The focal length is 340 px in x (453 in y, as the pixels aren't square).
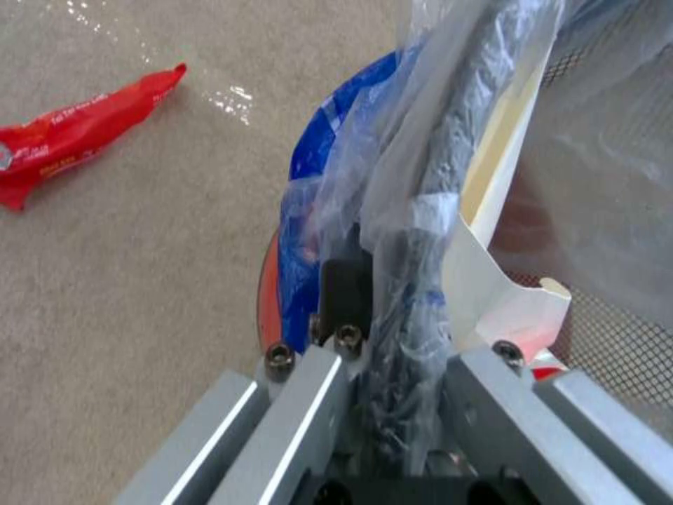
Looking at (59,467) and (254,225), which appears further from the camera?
(254,225)

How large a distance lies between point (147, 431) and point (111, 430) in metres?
0.03

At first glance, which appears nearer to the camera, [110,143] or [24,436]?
[24,436]

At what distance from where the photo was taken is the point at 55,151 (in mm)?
341

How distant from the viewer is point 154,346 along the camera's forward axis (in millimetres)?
358

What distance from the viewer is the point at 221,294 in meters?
0.40

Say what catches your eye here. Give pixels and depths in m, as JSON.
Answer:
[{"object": "red wrapper", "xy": [66, 133], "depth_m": 0.347}]

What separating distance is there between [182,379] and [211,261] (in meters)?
0.10

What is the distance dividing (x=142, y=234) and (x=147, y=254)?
18 millimetres

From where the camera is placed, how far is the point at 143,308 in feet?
1.19

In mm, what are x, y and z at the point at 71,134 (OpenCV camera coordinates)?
(-270, -89, 350)

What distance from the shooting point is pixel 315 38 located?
0.55 metres

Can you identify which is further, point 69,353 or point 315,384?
point 69,353

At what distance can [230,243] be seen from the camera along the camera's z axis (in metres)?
0.41

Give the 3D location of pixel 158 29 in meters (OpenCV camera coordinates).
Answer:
(-0.234, -0.219, 0.452)

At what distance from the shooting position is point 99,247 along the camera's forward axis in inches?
14.24

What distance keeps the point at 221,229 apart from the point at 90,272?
136mm

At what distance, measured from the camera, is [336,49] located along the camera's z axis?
565 mm
